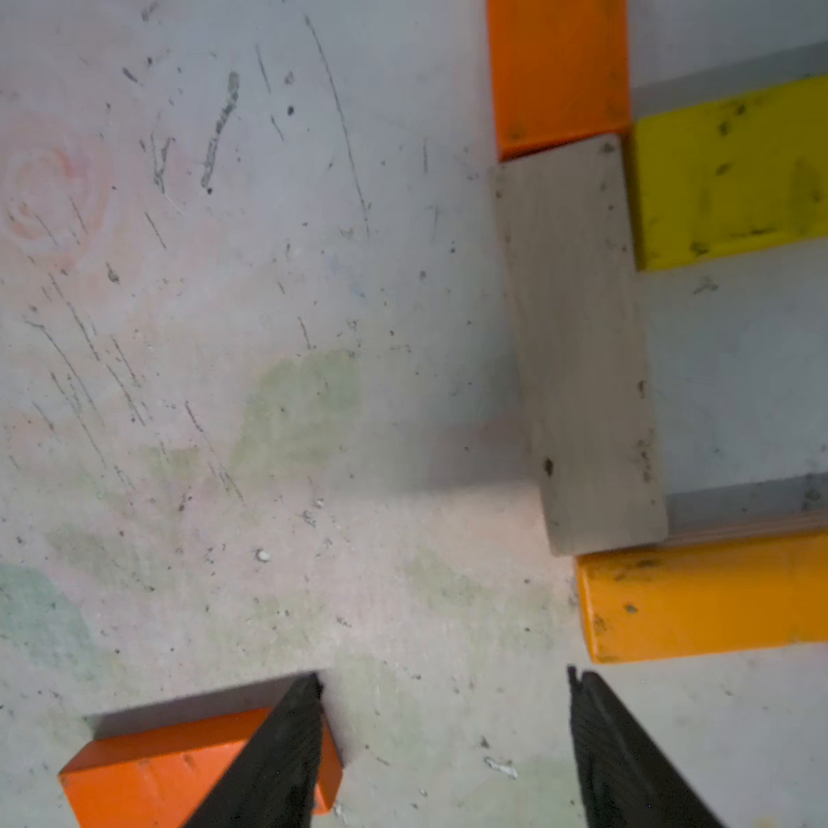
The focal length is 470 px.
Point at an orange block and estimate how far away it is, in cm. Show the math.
Pixel: (555, 41)
Edge pixels: (493, 80), (628, 73)
Apparent span = √((628 − 493)² + (80 − 73)²) = 135 px
Actual span ≈ 2.8 cm
Distance from the camera = focal length × actual span / apparent span = 470 × 2.8 / 135 = 9.7 cm
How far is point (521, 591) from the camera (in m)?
0.138
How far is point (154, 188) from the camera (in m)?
0.129
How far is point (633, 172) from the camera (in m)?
0.103
